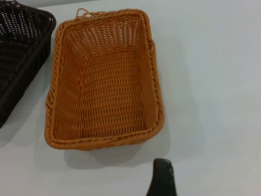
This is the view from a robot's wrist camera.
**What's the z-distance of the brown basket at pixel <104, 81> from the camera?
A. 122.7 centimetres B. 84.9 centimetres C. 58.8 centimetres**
C. 58.8 centimetres

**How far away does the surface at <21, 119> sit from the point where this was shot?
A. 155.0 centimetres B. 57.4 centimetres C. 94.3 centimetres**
B. 57.4 centimetres

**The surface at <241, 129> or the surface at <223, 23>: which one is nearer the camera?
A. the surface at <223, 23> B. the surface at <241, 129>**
B. the surface at <241, 129>

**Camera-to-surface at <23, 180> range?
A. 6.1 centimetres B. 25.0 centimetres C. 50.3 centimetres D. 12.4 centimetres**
C. 50.3 centimetres

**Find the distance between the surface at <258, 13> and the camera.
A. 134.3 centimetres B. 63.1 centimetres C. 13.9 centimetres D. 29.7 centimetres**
B. 63.1 centimetres

